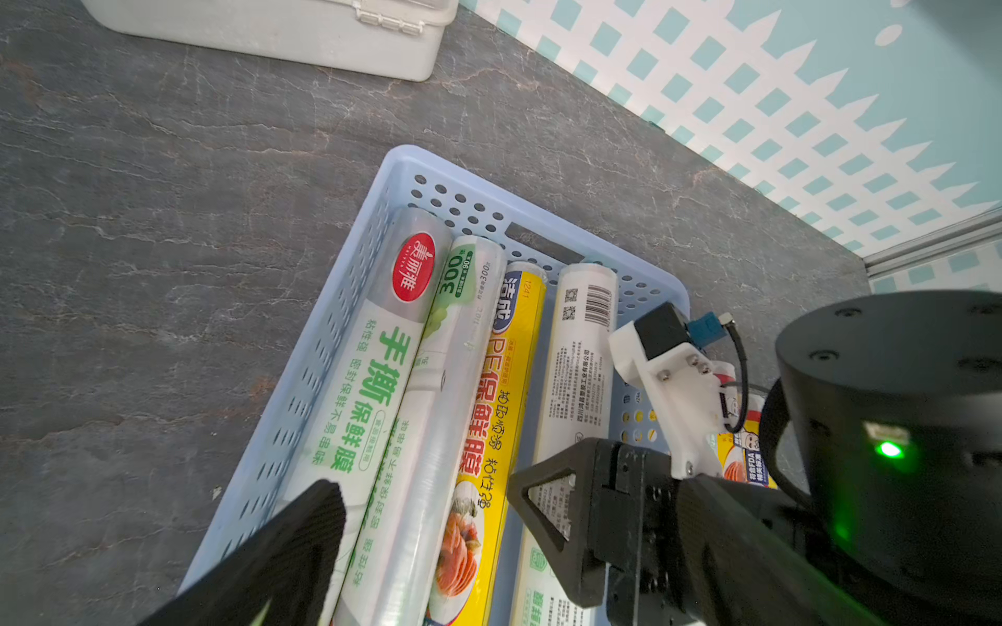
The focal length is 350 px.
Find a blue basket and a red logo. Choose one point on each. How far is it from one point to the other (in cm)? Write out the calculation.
Blue basket: at (419, 179), depth ≈ 24.3 cm
Red logo: at (415, 259), depth ≈ 24.4 cm
Offset in the image plane ≈ 5.2 cm
Depth offset = 24.4 - 24.3 = 0.1 cm
Total distance = √(offset in the image plane² + depth offset²) = √(5.2² + 0.1²) = 5.2 cm
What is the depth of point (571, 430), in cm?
22.8
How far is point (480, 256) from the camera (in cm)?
26.7
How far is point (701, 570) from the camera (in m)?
0.08
